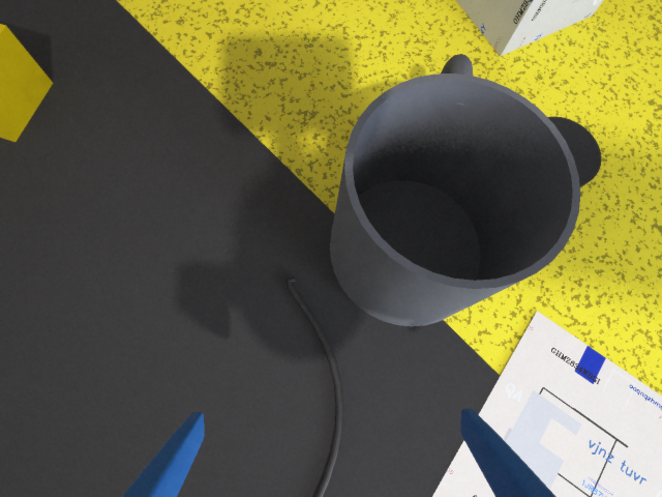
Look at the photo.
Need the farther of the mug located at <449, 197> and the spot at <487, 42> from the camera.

The spot at <487, 42>

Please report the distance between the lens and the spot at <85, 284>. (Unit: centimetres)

23.0 cm

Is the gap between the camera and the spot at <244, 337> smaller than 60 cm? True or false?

True

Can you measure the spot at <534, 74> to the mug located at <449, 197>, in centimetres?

11.9 cm

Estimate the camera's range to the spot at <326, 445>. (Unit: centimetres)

21.2 cm

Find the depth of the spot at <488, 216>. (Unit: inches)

9.1 in

